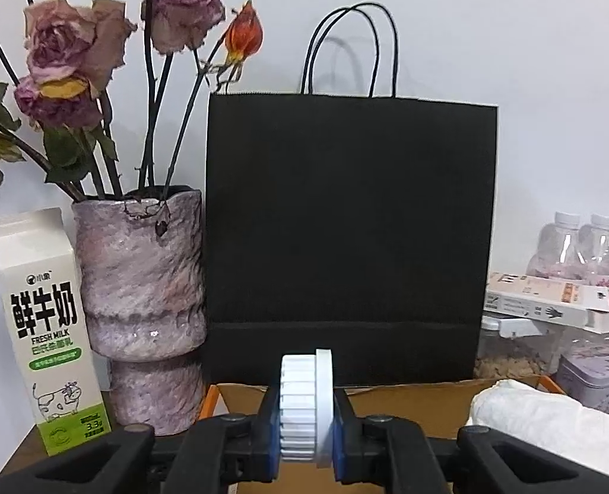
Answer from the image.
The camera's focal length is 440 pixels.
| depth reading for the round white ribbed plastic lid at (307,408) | 4.7 inches |
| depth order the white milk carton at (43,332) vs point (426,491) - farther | the white milk carton at (43,332) |
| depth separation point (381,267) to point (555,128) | 3.6 inches |
